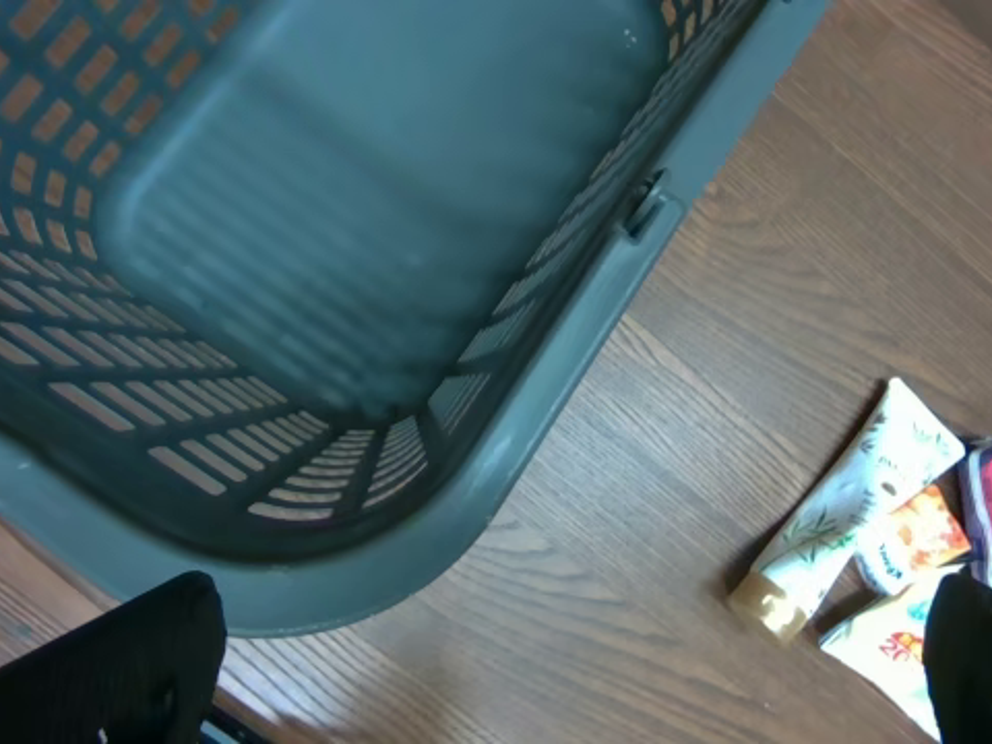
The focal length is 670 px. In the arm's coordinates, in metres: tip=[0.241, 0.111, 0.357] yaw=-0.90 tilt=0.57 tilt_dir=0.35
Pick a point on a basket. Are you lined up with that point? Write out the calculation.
Basket: at (292, 218)
Where the gripper would land: (493, 524)
Offset right in the picture ~ -0.104 m
Offset up in the picture ~ 0.157 m
Picture right, in the arm's axes = (cos(yaw), sin(yaw)) = (cos(-0.90), sin(-0.90)) = (0.622, -0.783)
Picture up, in the arm's axes = (-sin(yaw), cos(yaw)) = (0.783, 0.622)
Move = offset right * picture right + offset up * picture up = -0.104 * (0.622, -0.783) + 0.157 * (0.783, 0.622) = (0.058, 0.179) m
Target = tip + move = (0.241, 0.111) + (0.058, 0.179) = (0.299, 0.290) m
Length of the move = sqrt(0.058**2 + 0.179**2) = 0.188 m
Lined up (within 0.02 m)? 0.188 >= 0.02, so no
